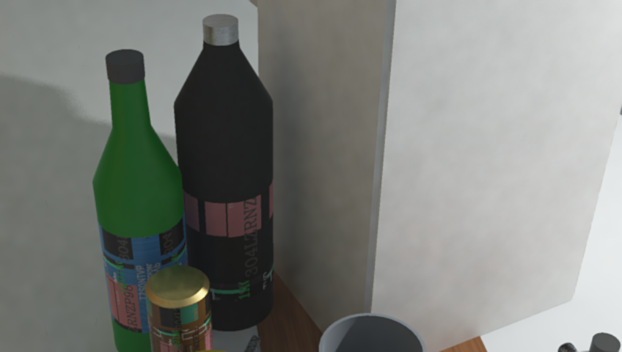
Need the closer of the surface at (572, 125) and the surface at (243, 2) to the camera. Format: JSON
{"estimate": "surface at (572, 125)"}
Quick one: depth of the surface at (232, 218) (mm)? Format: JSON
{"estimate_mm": 770}
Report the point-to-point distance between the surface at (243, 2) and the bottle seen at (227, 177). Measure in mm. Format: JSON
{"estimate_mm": 898}
